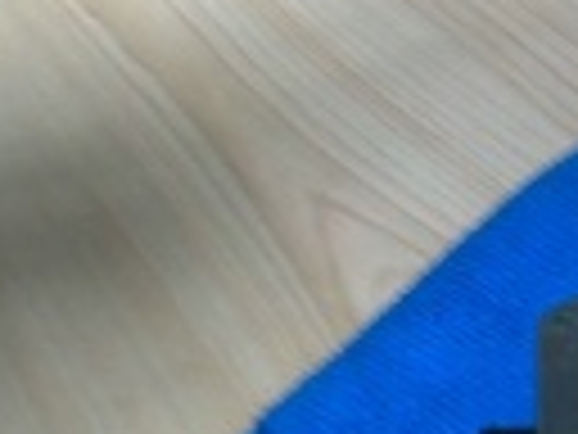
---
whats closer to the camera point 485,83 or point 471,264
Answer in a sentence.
The closer one is point 471,264.
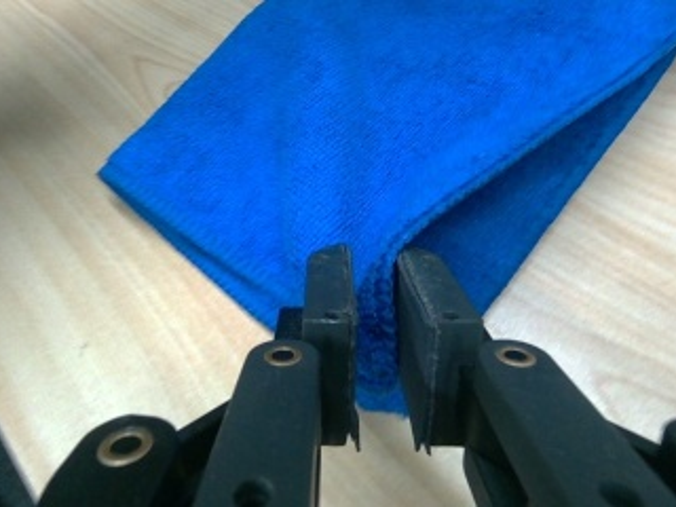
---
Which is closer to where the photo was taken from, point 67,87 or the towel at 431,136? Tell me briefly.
The towel at 431,136, it seems.
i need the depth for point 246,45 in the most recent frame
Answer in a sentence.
It's roughly 19.5 centimetres from the lens.
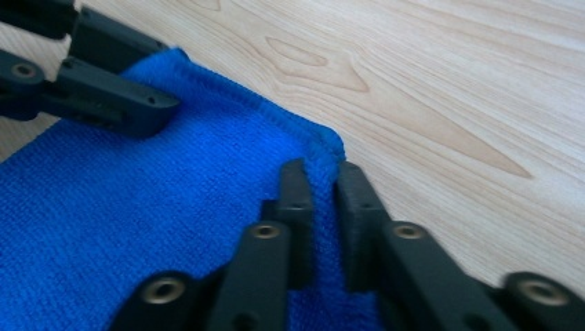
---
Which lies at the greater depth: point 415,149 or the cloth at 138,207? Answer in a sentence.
That would be point 415,149.
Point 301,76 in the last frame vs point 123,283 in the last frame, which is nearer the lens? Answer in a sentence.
That would be point 123,283 in the last frame.
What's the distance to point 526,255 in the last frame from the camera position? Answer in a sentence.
It's 10.1 centimetres away.
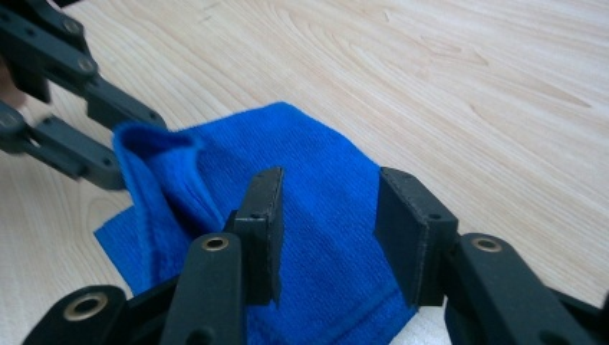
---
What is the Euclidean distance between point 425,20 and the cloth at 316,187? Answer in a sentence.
The distance is about 21.3 centimetres.
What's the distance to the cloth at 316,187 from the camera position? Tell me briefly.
Close to 17.6 centimetres.
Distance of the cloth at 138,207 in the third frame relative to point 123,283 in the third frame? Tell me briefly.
Just about 2.3 centimetres.
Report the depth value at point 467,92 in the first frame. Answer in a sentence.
I'd say 24.7 centimetres.
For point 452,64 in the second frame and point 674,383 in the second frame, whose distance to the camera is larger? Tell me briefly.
Point 452,64 in the second frame.
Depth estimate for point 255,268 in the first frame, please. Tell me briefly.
22.9 centimetres, roughly.
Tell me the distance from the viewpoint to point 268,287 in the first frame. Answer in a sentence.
I'd say 22.4 centimetres.
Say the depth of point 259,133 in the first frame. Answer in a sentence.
It's about 26.0 centimetres away.
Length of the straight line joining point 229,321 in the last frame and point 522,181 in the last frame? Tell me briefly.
Approximately 19.4 centimetres.
